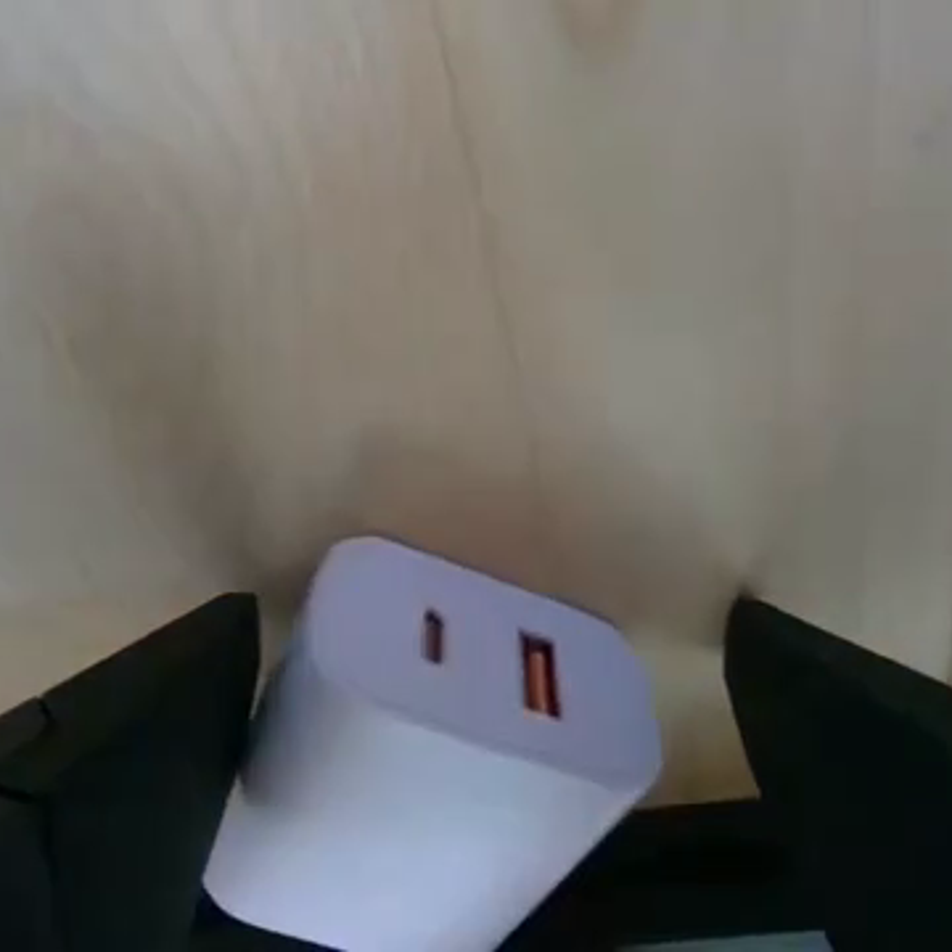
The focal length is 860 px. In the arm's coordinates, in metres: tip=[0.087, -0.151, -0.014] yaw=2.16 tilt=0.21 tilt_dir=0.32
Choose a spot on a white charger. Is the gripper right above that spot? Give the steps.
White charger: pixel (442, 754)
Where the gripper would land: (489, 633)
Offset right in the picture ≈ -0.005 m
Offset up in the picture ≈ 0.005 m (measured parallel to the ground, though from here the point appears below the landing spot)
Picture right, in the arm's axes = (cos(yaw), sin(yaw)) = (cos(2.16), sin(2.16)) = (-0.556, 0.831)
Picture up, in the arm's axes = (-sin(yaw), cos(yaw)) = (-0.831, -0.556)
Move = offset right × picture right + offset up × picture up = -0.005 × (-0.556, 0.831) + 0.005 × (-0.831, -0.556) = (-0.001, -0.007) m
Goal = tip + move = (0.087, -0.151) + (-0.001, -0.007) = (0.086, -0.158) m
Distance to move = √((-0.001)² + (-0.007)²) = 0.007 m
Lined up (within 0.02 m)? 0.007 < 0.02, so yes
